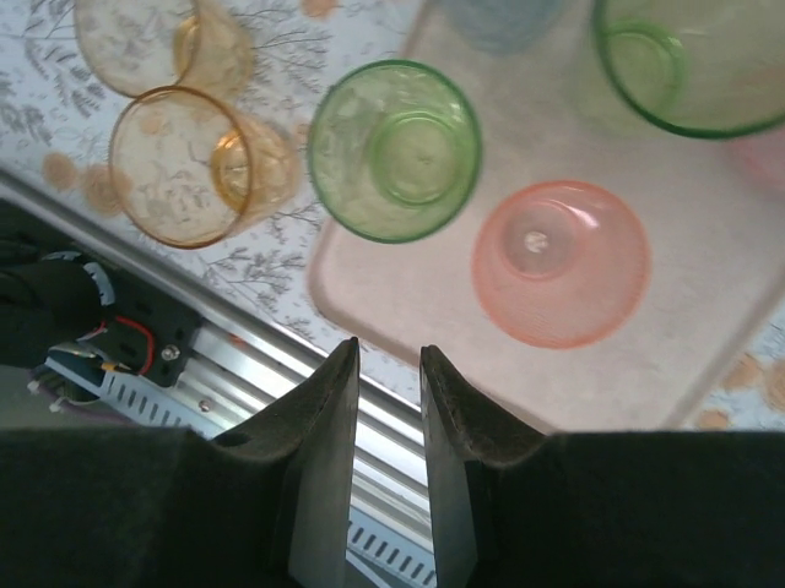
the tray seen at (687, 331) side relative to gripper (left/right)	right
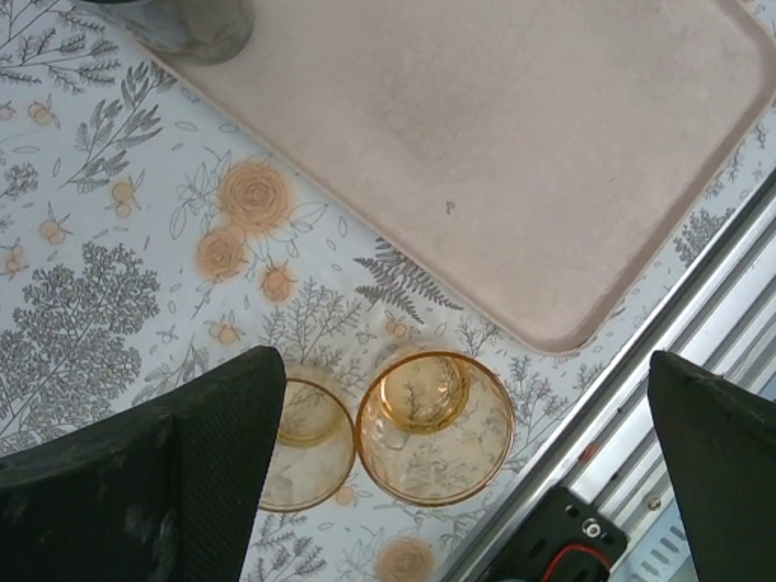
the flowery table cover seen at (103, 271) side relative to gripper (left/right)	left
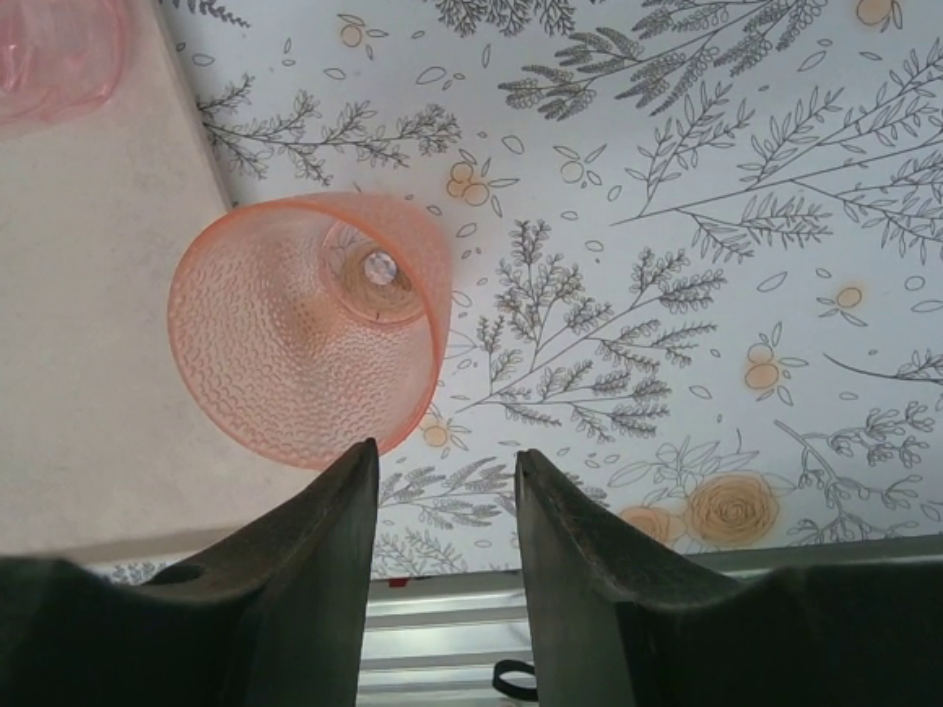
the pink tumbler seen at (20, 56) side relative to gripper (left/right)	left
